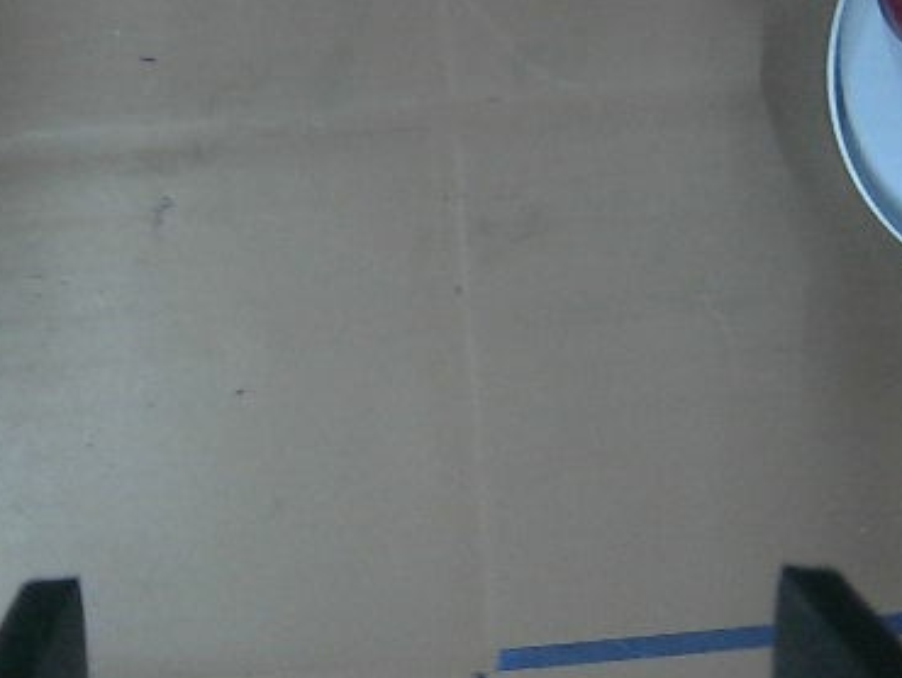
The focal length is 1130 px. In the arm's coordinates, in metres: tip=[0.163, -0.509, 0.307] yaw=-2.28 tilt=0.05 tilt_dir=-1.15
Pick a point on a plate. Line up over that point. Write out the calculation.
Plate: at (888, 93)
Going straight down, the gripper lands at: (358, 293)
Offset right in the picture: about 0.215 m
Offset up in the picture: about 0.078 m
Picture right, in the arm's axes = (cos(yaw), sin(yaw)) = (cos(-2.28), sin(-2.28)) = (-0.651, -0.759)
Picture up, in the arm's axes = (-sin(yaw), cos(yaw)) = (0.759, -0.651)
Move = offset right * picture right + offset up * picture up = 0.215 * (-0.651, -0.759) + 0.078 * (0.759, -0.651) = (-0.081, -0.214) m
Target = tip + move = (0.163, -0.509) + (-0.081, -0.214) = (0.082, -0.723) m
Length of the move = sqrt((-0.081)^2 + (-0.214)^2) = 0.229 m
Already lined up (within 0.02 m)? 0.229 >= 0.02, so no
